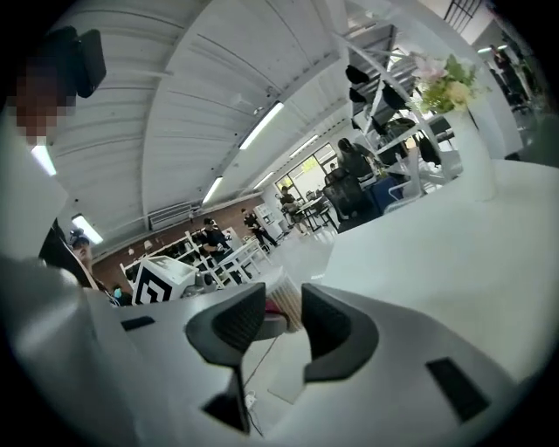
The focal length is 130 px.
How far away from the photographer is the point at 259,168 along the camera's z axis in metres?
4.23

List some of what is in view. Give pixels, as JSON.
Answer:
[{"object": "container", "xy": [286, 308]}]

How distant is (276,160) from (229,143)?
1840mm

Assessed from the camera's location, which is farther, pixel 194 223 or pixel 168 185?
pixel 194 223

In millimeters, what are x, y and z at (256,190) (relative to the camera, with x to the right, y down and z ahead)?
(-1000, -1055, 4504)

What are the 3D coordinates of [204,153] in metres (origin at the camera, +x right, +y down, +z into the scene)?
(-1.639, -1.386, 2.288)

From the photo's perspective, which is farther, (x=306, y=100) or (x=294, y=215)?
(x=294, y=215)

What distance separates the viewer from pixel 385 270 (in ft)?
0.79

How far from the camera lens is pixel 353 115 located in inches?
72.38

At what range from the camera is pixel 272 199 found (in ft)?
14.60

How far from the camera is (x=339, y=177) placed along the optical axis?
1.64 metres

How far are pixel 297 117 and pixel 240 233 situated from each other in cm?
392.4

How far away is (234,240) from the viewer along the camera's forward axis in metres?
3.97

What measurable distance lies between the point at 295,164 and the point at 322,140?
4.339 feet

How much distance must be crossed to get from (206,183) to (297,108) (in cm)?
312.1

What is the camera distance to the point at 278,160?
407.3 centimetres

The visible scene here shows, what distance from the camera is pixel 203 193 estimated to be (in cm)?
371.0

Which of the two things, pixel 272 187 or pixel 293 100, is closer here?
pixel 293 100
